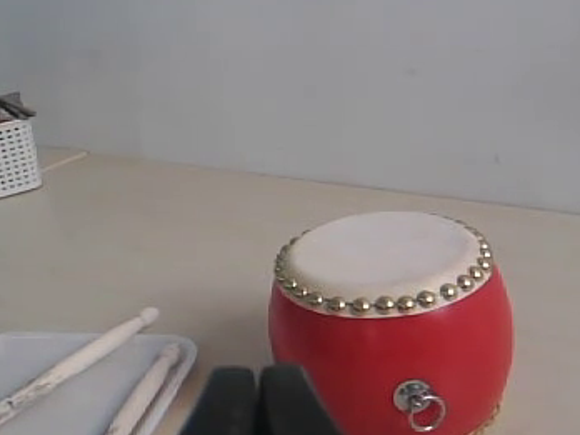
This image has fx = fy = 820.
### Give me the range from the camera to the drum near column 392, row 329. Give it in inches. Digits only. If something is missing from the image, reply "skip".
16.3

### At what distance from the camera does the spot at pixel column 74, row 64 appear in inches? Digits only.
41.9

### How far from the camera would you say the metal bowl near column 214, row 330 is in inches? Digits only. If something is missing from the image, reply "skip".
skip

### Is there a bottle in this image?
No

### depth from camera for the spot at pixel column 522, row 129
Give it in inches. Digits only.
28.3

